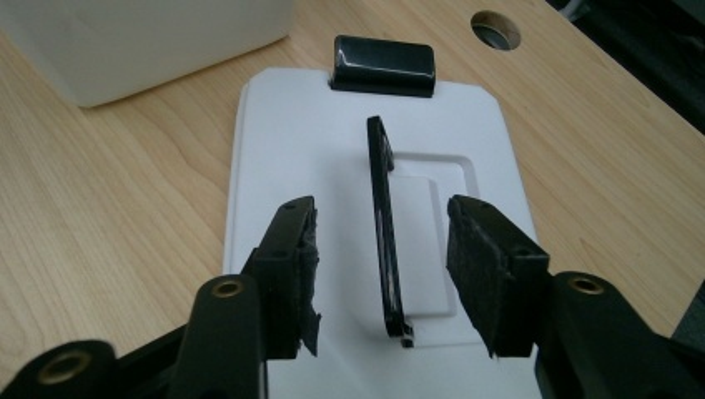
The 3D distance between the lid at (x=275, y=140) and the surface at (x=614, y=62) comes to thirty-four centimetres.
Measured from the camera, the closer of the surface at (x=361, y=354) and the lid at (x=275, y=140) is the surface at (x=361, y=354).
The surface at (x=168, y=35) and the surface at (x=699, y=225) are forty centimetres apart.
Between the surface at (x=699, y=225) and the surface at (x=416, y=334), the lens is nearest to the surface at (x=416, y=334).
